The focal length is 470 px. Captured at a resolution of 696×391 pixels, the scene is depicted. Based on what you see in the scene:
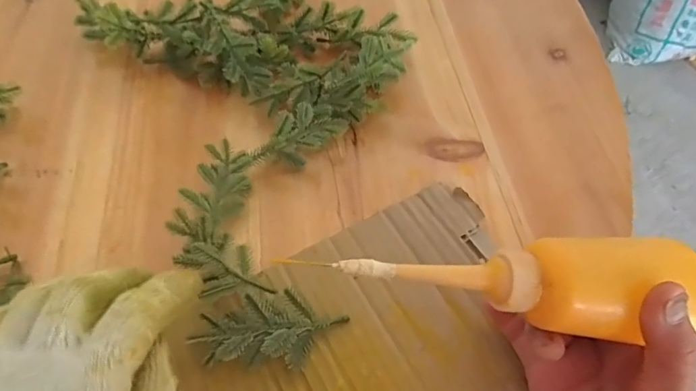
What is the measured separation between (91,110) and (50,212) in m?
0.102

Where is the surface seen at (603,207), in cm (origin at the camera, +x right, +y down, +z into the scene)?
(19.3, 0.9, 35.5)

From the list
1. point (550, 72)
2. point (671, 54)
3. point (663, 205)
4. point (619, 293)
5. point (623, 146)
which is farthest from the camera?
point (671, 54)

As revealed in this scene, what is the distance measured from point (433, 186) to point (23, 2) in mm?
445

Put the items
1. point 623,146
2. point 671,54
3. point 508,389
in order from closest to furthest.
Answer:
point 508,389
point 623,146
point 671,54

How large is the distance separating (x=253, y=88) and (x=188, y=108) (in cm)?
6.0

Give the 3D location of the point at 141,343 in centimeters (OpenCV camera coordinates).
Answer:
(-8.8, 6.3, 20.0)

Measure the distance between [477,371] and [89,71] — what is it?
401 millimetres

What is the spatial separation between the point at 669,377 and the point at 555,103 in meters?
0.272

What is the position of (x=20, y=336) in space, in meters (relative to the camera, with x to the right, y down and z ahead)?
(-0.135, 0.058, 0.193)

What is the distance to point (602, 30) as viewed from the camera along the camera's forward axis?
71.09 inches

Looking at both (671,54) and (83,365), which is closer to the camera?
(83,365)

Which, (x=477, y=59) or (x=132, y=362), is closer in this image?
(x=132, y=362)

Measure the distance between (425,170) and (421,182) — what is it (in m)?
0.013

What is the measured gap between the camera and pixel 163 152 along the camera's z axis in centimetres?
37.1

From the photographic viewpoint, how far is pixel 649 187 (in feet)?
4.417

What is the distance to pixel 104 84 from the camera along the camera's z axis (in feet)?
1.349

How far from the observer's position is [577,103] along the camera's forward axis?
1.384 feet

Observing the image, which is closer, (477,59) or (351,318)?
(351,318)

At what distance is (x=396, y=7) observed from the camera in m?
0.488

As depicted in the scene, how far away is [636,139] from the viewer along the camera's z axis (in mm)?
1472

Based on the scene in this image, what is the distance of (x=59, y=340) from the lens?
0.191 m

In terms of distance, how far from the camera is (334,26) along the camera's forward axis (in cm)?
43.9
